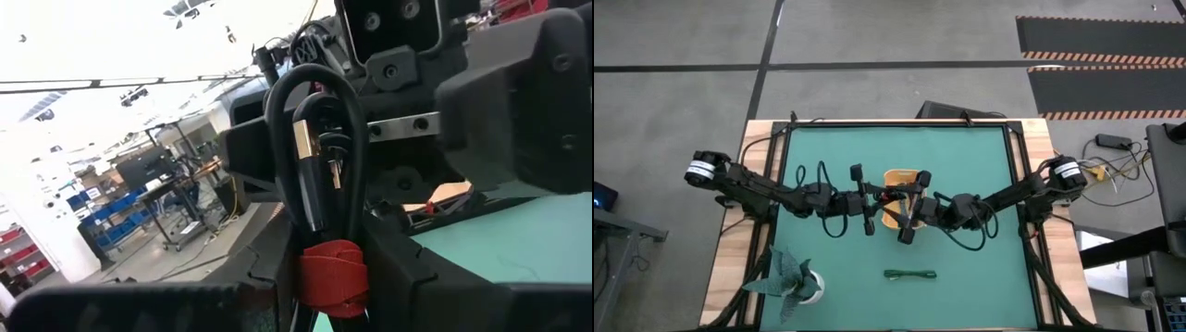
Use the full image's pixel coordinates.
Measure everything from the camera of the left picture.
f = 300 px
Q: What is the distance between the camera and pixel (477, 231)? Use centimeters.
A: 49.1
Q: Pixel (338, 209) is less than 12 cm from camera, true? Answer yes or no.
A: yes
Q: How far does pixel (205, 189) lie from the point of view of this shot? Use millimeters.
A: 4178
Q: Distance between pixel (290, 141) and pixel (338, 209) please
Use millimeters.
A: 27
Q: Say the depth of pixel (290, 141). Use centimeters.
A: 9.8
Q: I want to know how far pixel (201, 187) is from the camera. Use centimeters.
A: 416.5
